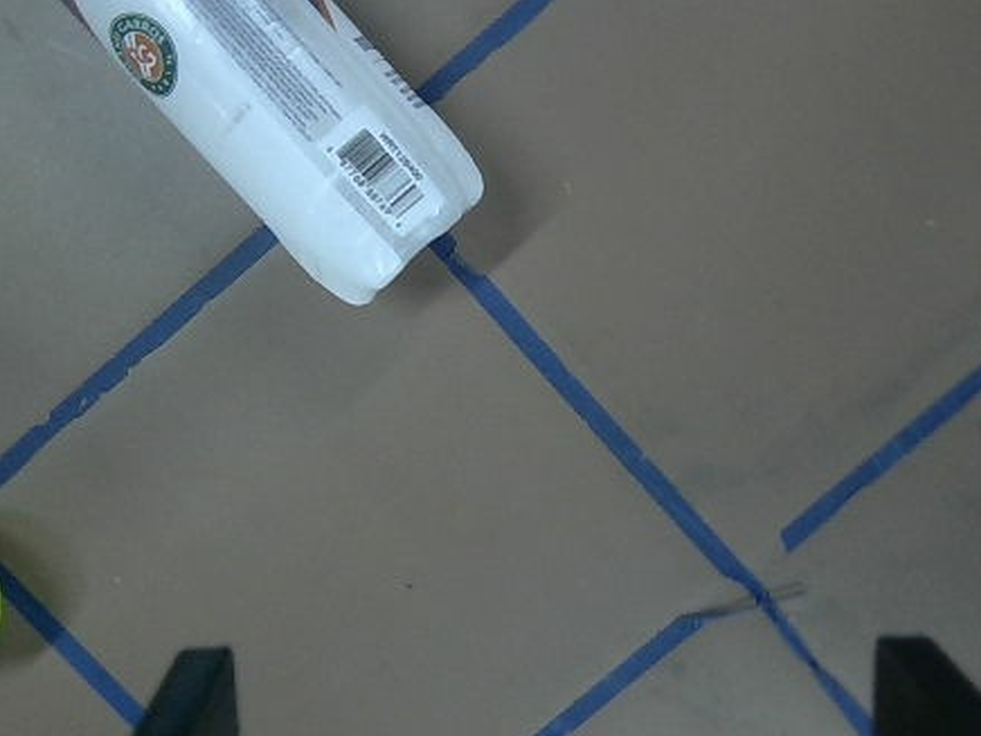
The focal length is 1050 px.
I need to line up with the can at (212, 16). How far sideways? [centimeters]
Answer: left 10.0 cm
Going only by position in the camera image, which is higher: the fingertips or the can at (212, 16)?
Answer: the can at (212, 16)
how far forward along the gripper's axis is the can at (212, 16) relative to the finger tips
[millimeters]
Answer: 201 mm
